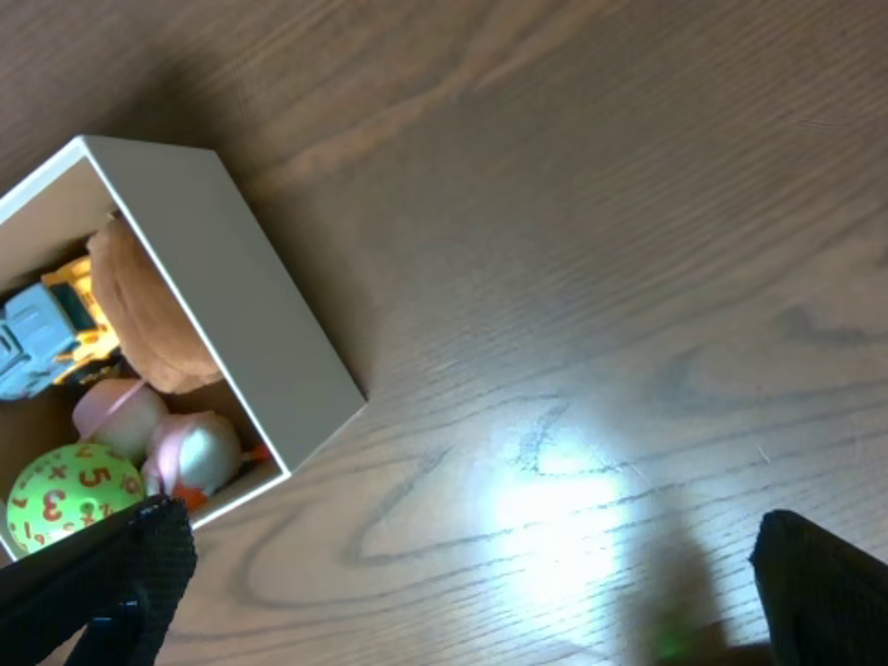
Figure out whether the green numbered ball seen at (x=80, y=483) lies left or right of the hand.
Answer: left
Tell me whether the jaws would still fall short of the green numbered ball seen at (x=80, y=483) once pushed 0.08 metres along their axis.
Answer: yes
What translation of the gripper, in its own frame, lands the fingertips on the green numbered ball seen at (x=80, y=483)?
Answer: left 0.214 metres, down 0.141 metres, forward 0.189 metres
